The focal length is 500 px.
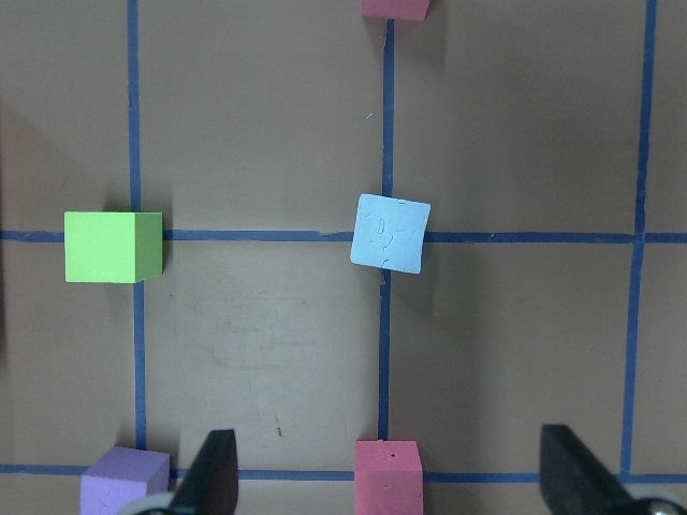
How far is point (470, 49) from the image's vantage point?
1.515 feet

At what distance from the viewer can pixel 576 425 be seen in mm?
489

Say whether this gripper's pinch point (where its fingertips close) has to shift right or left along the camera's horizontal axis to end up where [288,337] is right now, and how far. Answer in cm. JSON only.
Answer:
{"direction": "left", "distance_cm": 7.0}

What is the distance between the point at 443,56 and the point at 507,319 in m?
0.257

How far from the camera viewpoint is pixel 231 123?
47.0cm

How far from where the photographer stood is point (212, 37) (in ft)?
1.521

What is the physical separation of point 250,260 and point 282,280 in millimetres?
37

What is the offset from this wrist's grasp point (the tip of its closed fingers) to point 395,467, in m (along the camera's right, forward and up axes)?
(0.030, 0.283, -0.130)

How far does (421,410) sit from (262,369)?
16.2 centimetres

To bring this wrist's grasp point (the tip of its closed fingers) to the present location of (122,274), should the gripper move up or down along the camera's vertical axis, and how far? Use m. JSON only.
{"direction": "up", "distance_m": 0.044}

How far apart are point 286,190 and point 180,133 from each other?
113mm

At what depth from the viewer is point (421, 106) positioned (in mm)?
466

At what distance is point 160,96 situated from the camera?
46.8cm

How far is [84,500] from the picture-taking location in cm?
44.0

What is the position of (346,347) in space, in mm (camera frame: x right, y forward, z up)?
(-2, 485, -89)

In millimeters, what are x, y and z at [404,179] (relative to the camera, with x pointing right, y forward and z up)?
(53, 472, 73)

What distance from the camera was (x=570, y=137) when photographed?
0.467 metres

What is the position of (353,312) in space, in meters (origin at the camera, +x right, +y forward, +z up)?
(0.005, 0.483, -0.055)

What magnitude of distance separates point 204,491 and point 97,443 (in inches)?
18.11

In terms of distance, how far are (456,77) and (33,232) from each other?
43.1 centimetres

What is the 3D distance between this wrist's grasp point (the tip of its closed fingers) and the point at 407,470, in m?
0.311

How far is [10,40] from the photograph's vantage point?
0.466 meters
